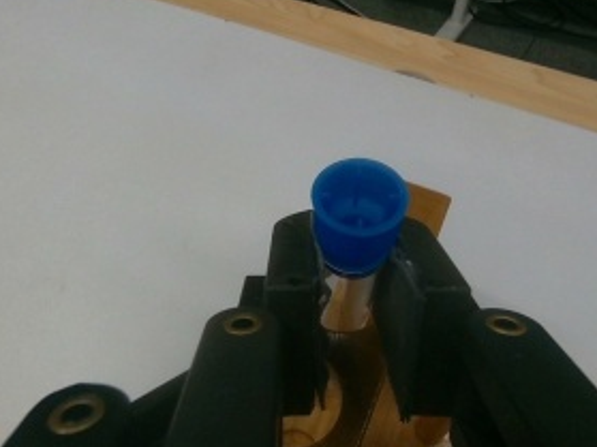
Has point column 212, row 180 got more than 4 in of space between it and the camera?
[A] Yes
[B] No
A

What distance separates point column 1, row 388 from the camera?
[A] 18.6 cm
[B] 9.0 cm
A

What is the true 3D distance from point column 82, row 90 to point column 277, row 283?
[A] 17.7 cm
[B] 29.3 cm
B

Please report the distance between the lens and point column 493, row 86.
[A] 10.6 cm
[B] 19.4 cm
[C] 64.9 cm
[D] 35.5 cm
D

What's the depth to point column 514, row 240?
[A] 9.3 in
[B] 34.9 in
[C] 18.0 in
A

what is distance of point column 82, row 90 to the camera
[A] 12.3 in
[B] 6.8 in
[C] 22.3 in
A

